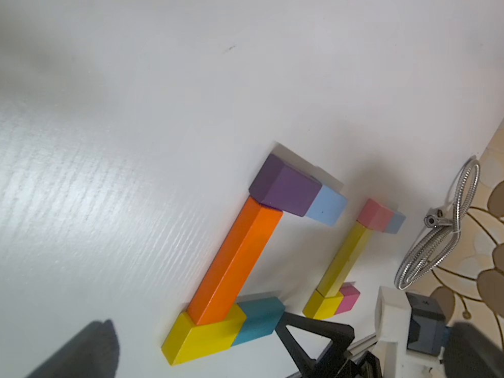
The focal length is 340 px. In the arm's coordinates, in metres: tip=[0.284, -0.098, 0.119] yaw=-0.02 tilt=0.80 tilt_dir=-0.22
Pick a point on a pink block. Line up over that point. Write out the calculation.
Pink block: pixel (376, 212)
Going straight down, the gripper lands at: (118, 165)
Error right in the image ≈ 0.235 m
Error up in the image ≈ -0.180 m
Image right, in the arm's axes = (cos(yaw), sin(yaw)) = (cos(-0.02), sin(-0.02)) = (1.000, -0.020)
Image up, in the arm's axes = (-sin(yaw), cos(yaw)) = (0.020, 1.000)
Move = error right * image right + error up * image up = 0.235 * (1.000, -0.020) + (-0.180) * (0.020, 1.000) = (0.231, -0.185) m
Target = tip + move = (0.284, -0.098) + (0.231, -0.185) = (0.515, -0.283) m
Length of the move = sqrt(0.231^2 + (-0.185)^2) = 0.296 m
Already lined up (within 0.02 m)? 0.296 >= 0.02, so no
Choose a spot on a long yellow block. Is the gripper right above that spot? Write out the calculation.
Long yellow block: pixel (344, 261)
Going straight down, the gripper lands at: (118, 165)
Error right in the image ≈ 0.189 m
Error up in the image ≈ -0.223 m
Image right, in the arm's axes = (cos(yaw), sin(yaw)) = (cos(-0.02), sin(-0.02)) = (1.000, -0.020)
Image up, in the arm's axes = (-sin(yaw), cos(yaw)) = (0.020, 1.000)
Move = error right * image right + error up * image up = 0.189 * (1.000, -0.020) + (-0.223) * (0.020, 1.000) = (0.185, -0.227) m
Target = tip + move = (0.284, -0.098) + (0.185, -0.227) = (0.469, -0.325) m
Length of the move = sqrt(0.185^2 + (-0.227)^2) = 0.293 m
Lined up (within 0.02 m)? 0.293 >= 0.02, so no
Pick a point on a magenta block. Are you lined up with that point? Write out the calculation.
Magenta block: pixel (350, 298)
Going straight down, the gripper lands at: (118, 165)
Error right in the image ≈ 0.214 m
Error up in the image ≈ -0.317 m
Image right, in the arm's axes = (cos(yaw), sin(yaw)) = (cos(-0.02), sin(-0.02)) = (1.000, -0.020)
Image up, in the arm's axes = (-sin(yaw), cos(yaw)) = (0.020, 1.000)
Move = error right * image right + error up * image up = 0.214 * (1.000, -0.020) + (-0.317) * (0.020, 1.000) = (0.208, -0.321) m
Target = tip + move = (0.284, -0.098) + (0.208, -0.321) = (0.492, -0.419) m
Length of the move = sqrt(0.208^2 + (-0.321)^2) = 0.382 m
Lined up (within 0.02 m)? 0.382 >= 0.02, so no
